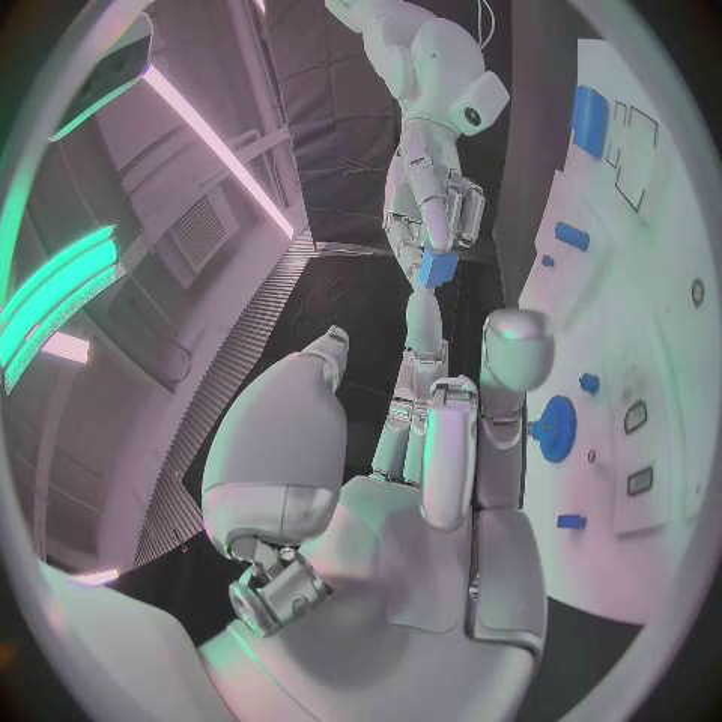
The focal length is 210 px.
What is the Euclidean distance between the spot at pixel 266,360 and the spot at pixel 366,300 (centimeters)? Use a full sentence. Measured point to point, the spot at pixel 266,360 and the spot at pixel 366,300 are 62.7 cm apart.
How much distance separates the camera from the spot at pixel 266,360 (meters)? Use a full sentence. The spot at pixel 266,360 is at a depth of 1.093 m.
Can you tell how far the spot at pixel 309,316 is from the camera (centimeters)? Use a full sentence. The z-distance from the camera to the spot at pixel 309,316 is 116.0 cm.
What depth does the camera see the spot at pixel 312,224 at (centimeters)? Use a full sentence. In this image, the depth of the spot at pixel 312,224 is roughly 126.8 cm.
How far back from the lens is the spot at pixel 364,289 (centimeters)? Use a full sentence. From where the picture was taken, the spot at pixel 364,289 is about 113.8 cm away.
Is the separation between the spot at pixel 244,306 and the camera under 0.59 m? Nope
